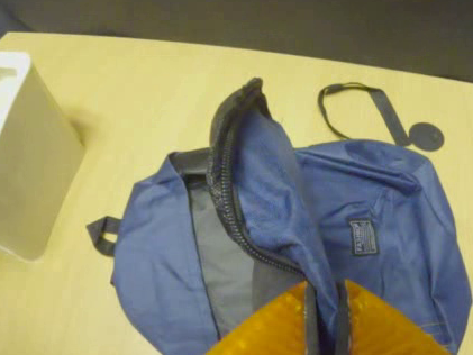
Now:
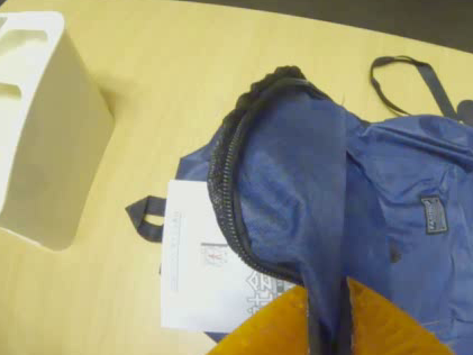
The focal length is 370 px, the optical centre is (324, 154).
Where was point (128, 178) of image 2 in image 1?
[92, 199]
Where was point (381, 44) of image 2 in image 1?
[334, 72]
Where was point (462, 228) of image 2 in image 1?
[396, 250]
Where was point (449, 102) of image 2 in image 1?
[401, 126]
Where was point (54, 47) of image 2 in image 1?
[21, 83]
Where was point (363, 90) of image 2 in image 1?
[311, 117]
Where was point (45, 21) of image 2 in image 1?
[15, 60]
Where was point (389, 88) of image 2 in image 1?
[336, 115]
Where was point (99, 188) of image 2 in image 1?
[68, 207]
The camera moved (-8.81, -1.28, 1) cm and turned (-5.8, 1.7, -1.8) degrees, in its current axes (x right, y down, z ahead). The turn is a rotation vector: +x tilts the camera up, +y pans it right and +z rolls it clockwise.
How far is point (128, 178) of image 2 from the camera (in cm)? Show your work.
Match in image 1: (92, 199)
Lens distortion: too large to triangulate
Estimated depth ≈ 41.6 cm
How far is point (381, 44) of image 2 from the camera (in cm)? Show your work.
Match in image 1: (334, 72)
Lens distortion: too large to triangulate
Estimated depth ≈ 58.9 cm
